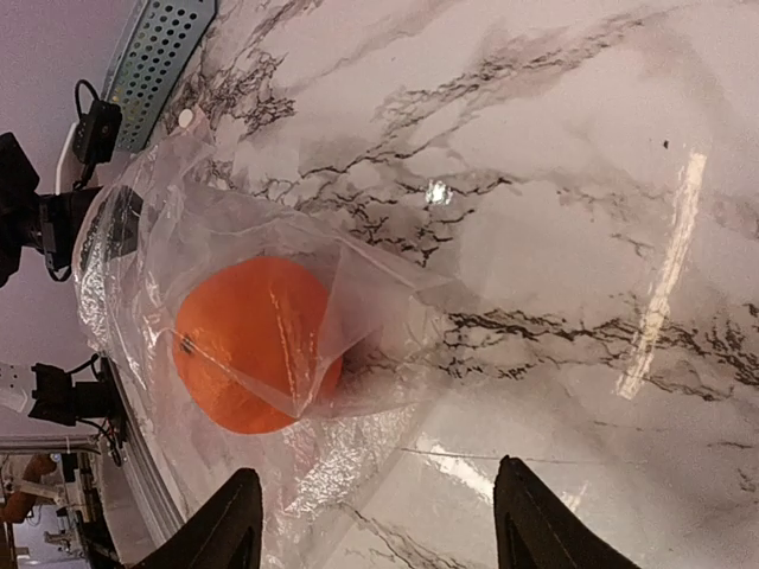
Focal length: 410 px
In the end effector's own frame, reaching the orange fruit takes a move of 4.2cm left, 1.4cm up and 5.6cm forward.
